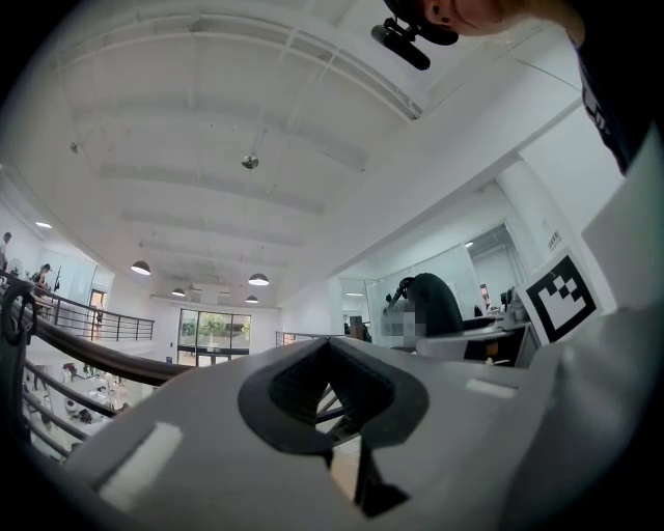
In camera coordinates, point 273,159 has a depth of 2.4m.
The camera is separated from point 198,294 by 5.5m.
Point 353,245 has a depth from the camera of 2.6m.
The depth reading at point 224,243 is 4.3m.
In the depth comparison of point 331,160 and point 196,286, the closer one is point 331,160.
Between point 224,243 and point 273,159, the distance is 3.2m.
